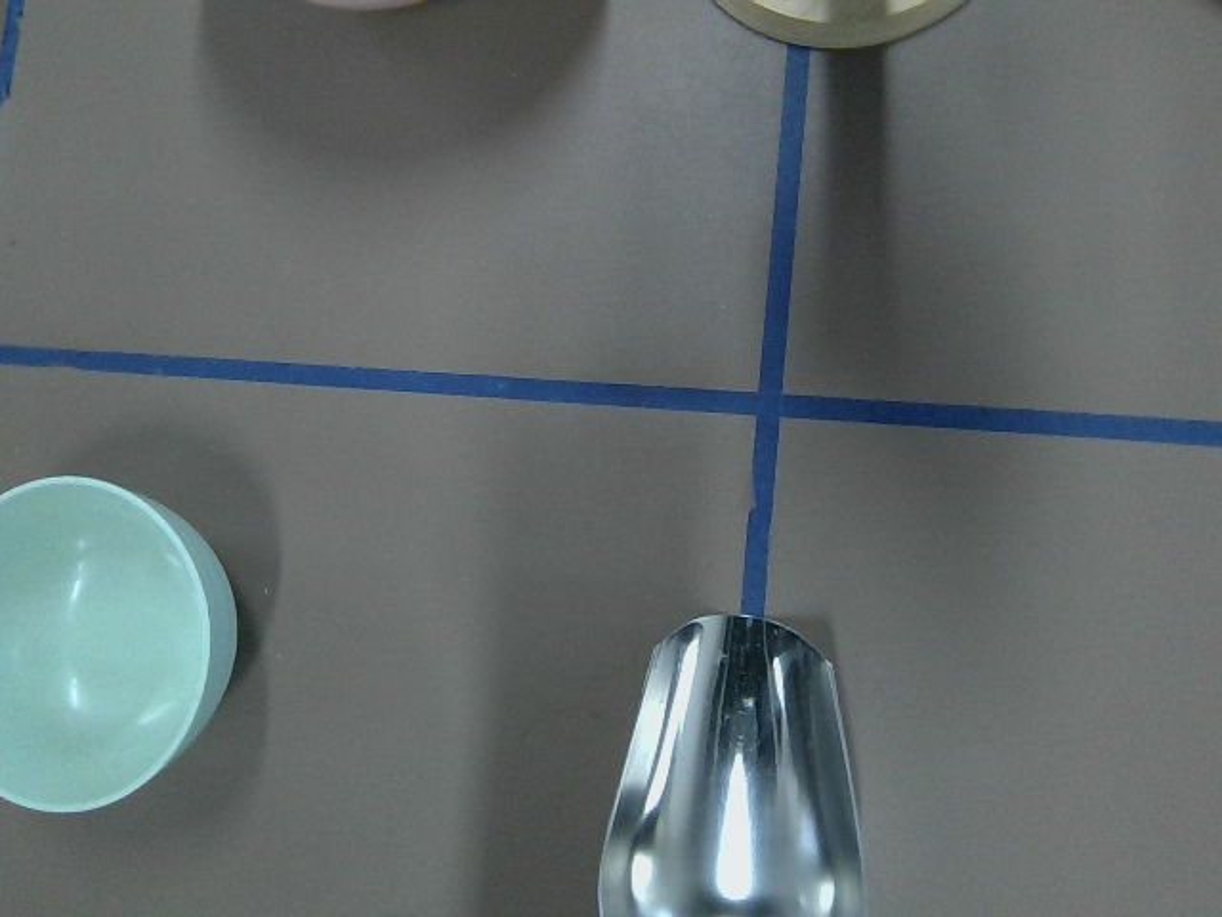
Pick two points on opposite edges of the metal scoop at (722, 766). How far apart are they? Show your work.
Physical span ≈ 8.7 cm
Opposite edges: (625, 766), (846, 766)
Span in pixels = 846 - 625 = 221 px
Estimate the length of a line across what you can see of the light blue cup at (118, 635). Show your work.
Physical span ≈ 12.7 cm
Opposite edges: (118, 488), (118, 799)
Span in pixels = 799 - 488 = 311 px
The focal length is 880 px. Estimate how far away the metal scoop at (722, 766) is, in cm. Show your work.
Depth = focal length * physical span / span in pixels = 880 * 8.7 / 221 = 34.6 cm
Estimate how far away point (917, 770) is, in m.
0.358
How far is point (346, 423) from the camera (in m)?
0.407
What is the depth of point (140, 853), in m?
0.408
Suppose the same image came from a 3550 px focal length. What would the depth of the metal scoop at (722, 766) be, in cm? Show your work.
Depth = focal length * physical span / span in pixels = 3550 * 8.7 / 221 = 139.8 cm
